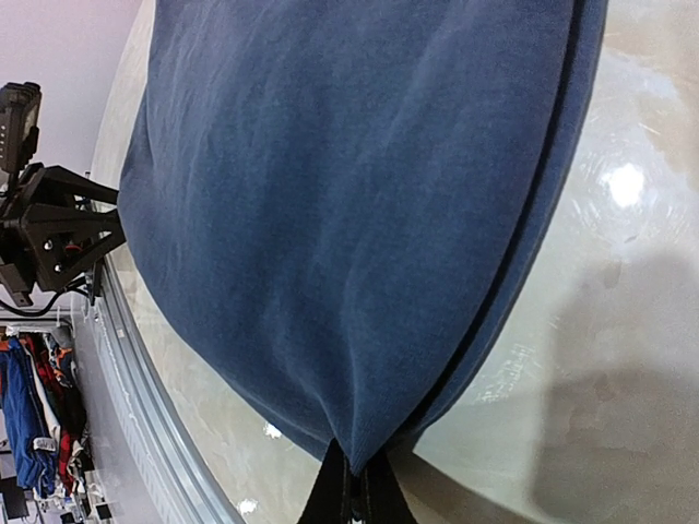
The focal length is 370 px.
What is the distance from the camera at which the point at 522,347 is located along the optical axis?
0.07 m

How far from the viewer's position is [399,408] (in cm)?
8.2

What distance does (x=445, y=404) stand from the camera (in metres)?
0.08

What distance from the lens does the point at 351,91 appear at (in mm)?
93

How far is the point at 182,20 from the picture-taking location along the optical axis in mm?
178

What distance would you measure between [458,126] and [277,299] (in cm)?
7.1

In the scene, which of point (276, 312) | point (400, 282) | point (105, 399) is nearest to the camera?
point (400, 282)

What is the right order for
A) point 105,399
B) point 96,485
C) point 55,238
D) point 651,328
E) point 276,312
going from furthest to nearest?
point 96,485, point 105,399, point 55,238, point 276,312, point 651,328

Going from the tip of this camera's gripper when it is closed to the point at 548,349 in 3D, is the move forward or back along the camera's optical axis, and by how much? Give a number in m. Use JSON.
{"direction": "back", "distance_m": 0.026}

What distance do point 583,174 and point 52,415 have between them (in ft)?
2.47

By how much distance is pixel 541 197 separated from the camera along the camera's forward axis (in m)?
0.07

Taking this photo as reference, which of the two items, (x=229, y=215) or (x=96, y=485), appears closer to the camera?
(x=229, y=215)

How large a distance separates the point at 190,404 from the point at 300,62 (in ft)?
0.56

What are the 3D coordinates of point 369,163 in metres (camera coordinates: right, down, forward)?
(0.004, -0.024, 0.089)

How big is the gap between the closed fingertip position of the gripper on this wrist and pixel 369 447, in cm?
1.6

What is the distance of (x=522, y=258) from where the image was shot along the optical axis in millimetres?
70

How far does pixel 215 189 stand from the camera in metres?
0.13

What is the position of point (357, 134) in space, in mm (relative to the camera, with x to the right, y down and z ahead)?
(2, -32, 92)

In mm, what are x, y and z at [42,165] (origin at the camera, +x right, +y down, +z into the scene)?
(-248, -76, 221)

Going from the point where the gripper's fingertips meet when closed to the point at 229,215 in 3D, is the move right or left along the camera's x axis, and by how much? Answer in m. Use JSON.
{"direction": "left", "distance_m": 0.043}

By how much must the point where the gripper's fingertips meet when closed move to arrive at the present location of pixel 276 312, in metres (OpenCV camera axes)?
(-0.024, -0.037, 0.018)

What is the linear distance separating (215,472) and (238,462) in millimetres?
30

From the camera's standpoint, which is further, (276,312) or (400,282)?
(276,312)

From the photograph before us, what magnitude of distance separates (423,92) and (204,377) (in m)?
0.15

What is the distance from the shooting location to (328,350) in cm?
9.7
